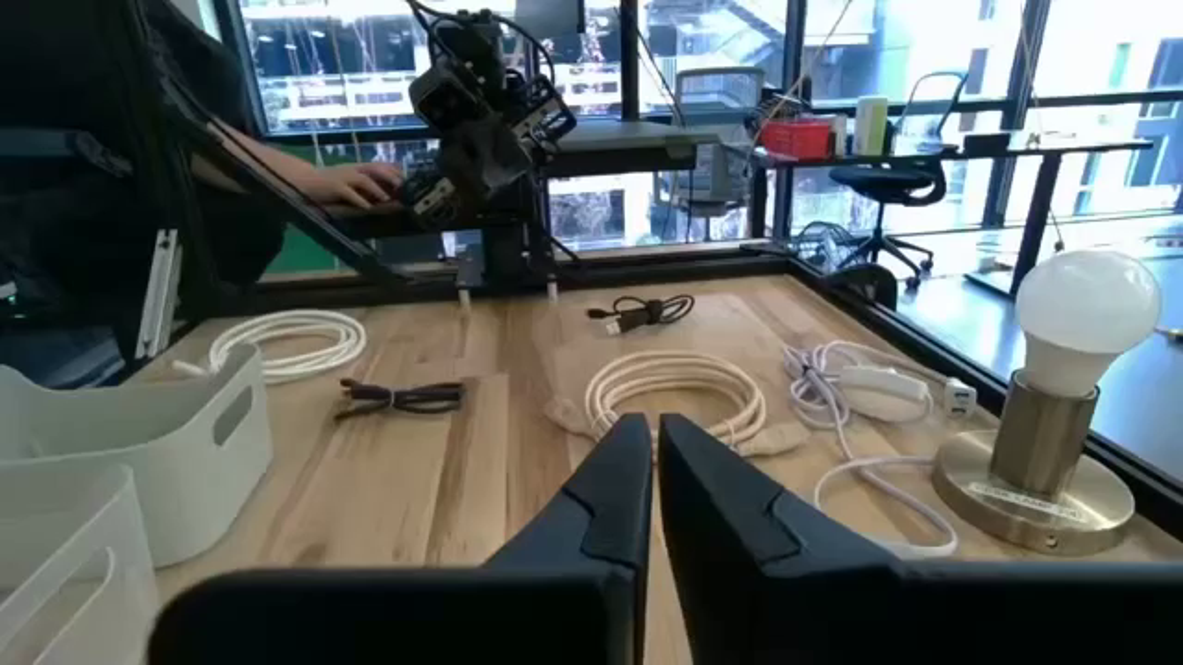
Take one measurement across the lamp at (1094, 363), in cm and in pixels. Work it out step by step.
True size ≈ 15.7 cm
Opposite edges: (1007, 539), (1143, 266)
Size in the image = sqrt((1143 - 1007)^2 + (539 - 266)^2) = 305 px
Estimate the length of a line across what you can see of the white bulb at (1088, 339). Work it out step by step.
True size ≈ 7.5 cm
Opposite edges: (1088, 252), (1088, 394)
Size in the image = 394 - 252 = 142 px
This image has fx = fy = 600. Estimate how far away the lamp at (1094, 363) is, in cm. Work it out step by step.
Distance = focal length * true size / size in the image = 600 * 15.7 / 305 = 30.9 cm
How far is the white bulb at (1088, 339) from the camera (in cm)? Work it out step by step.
Distance = focal length * true size / size in the image = 600 * 7.5 / 142 = 31.7 cm
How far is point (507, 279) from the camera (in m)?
0.758
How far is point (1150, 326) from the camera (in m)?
0.292
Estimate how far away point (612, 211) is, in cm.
356.2
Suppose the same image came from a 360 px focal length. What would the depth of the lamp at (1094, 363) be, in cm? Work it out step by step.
Distance = focal length * true size / size in the image = 360 * 15.7 / 305 = 18.5 cm
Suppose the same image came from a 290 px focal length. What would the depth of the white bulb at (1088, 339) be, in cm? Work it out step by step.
Distance = focal length * true size / size in the image = 290 * 7.5 / 142 = 15.3 cm
